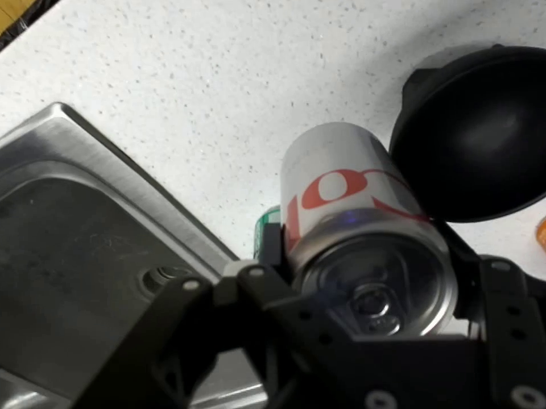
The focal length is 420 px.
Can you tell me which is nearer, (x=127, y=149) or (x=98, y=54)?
(x=98, y=54)

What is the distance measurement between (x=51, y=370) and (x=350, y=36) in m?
0.804

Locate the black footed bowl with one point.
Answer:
(501,136)

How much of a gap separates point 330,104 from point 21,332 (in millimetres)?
703

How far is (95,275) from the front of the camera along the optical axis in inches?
24.94

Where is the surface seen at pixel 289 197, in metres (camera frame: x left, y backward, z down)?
(-0.007, -0.171, -0.003)

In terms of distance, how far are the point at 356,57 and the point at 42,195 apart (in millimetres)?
427

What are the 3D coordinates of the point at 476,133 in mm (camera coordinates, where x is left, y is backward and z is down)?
(-150, -303, -53)

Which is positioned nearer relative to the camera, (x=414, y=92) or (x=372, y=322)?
(x=372, y=322)

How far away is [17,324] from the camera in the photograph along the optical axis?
71.0 centimetres

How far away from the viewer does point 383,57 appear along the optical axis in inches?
10.82

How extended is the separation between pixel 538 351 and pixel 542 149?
24.6 cm

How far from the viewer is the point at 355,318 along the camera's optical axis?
0.465 ft

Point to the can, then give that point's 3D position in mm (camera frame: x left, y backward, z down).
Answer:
[338,176], at (-25, -160, -11)

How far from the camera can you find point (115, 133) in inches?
12.39

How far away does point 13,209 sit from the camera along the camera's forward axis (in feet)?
1.751

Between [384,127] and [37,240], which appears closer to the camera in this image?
[384,127]

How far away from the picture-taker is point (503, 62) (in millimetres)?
213

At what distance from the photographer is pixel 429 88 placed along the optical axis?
0.231m
